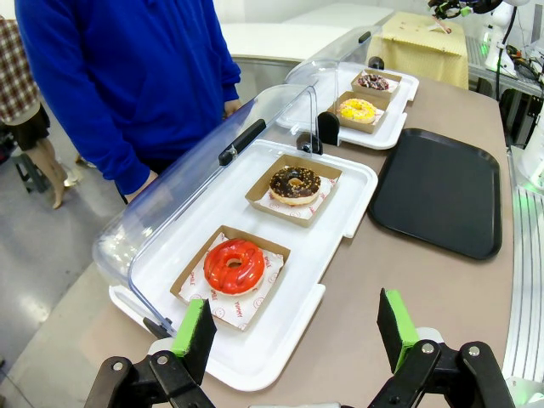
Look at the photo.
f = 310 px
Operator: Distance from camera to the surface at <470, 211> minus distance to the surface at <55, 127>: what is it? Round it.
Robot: around -2.72 metres
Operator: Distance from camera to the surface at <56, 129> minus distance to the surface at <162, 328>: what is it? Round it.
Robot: around 2.80 metres
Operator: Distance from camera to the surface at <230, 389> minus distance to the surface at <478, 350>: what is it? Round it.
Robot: around 0.27 metres
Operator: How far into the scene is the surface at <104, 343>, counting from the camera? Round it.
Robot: around 0.41 metres
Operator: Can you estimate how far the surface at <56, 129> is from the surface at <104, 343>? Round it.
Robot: around 3.91 metres
